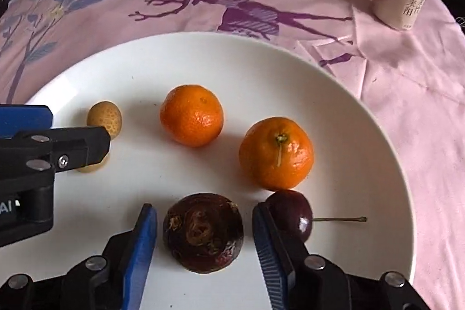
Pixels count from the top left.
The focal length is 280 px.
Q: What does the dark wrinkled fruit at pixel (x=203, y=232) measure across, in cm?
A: roughly 4 cm
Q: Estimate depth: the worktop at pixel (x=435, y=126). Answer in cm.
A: roughly 18 cm
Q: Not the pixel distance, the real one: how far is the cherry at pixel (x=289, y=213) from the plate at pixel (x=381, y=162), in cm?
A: roughly 7 cm
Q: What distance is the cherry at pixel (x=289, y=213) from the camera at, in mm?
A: roughly 124 mm
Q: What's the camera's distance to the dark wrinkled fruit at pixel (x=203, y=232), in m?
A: roughly 0.12 m
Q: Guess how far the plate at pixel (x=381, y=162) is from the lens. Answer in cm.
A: roughly 14 cm
